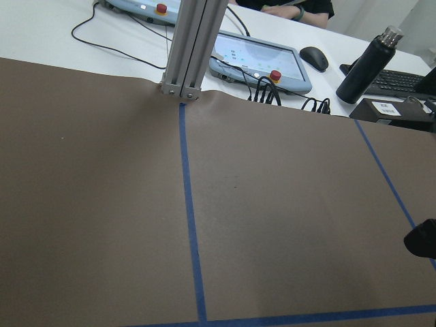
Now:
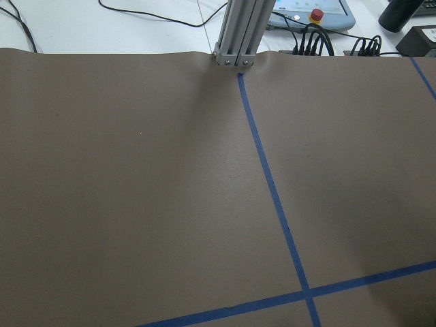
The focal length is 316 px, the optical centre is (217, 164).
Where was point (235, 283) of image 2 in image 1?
[121, 302]
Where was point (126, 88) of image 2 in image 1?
[62, 98]
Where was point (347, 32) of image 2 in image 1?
[303, 95]
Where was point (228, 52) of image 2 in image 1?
[172, 82]
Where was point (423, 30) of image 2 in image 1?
[373, 102]
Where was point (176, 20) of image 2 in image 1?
[142, 60]
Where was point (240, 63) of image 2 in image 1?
[184, 94]
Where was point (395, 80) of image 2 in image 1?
[336, 135]
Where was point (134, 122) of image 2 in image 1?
[60, 128]
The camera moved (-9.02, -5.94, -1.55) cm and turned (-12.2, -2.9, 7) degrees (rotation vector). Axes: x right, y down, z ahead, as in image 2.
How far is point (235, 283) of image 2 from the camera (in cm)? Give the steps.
Match in image 1: (121, 302)
Lens distortion: small
Corrected for the turn = (121, 302) rotated by (12.2, 2.9, -7) degrees = (156, 235)
Parallax in x = 156 − 235 = -79 px
Pixels from centre = 156 − 217 = -61 px
Depth = (focal length × move right − pixels from centre × move ahead) / parallax = (316 × (-9.02) − (-61) × (-1.55)) / (-79) = (-2850.32 − 94.55) / (-79) = -2944.87 / (-79) = 37.3 cm
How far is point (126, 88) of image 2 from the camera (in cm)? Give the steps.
Match in image 1: (62, 98)
Lens distortion: small
Corrected for the turn = (62, 98) rotated by (12.2, 2.9, -7) degrees = (61, 46)
Parallax in x = 61 − 126 = -65 px
Pixels from centre = 61 − 217 = -156 px
Depth = (focal length × move right − pixels from centre × move ahead) / parallax = (316 × (-9.02) − (-156) × (-1.55)) / (-65) = (-2850.32 − 241.8) / (-65) = -3092.12 / (-65) = 47.6 cm
